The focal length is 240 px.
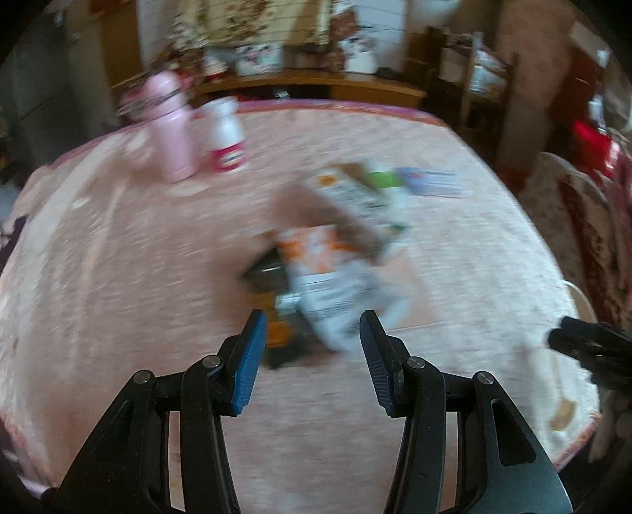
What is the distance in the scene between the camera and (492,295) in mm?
213

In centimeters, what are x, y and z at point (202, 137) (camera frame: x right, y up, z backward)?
(-15.0, 16.6, -27.9)

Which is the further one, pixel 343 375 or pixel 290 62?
pixel 290 62

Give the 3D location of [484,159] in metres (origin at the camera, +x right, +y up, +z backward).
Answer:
(1.065, 0.611, -1.139)

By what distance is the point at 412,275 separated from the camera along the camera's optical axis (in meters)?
0.227

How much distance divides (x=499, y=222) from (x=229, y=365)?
0.396m

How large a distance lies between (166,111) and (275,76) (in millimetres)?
1147

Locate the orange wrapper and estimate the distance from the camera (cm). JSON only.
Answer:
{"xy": [328, 277], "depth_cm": 19.5}

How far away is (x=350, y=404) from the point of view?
6.04 inches

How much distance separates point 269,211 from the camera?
275 mm

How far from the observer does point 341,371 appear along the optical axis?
170 mm

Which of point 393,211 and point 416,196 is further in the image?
point 416,196

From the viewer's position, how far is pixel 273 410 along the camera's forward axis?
0.149 m

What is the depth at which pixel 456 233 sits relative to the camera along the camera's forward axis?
0.268 metres

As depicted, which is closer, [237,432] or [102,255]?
[237,432]

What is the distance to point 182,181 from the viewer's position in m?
0.315

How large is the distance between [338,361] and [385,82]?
1497 millimetres

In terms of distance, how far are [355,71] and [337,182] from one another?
145.9cm
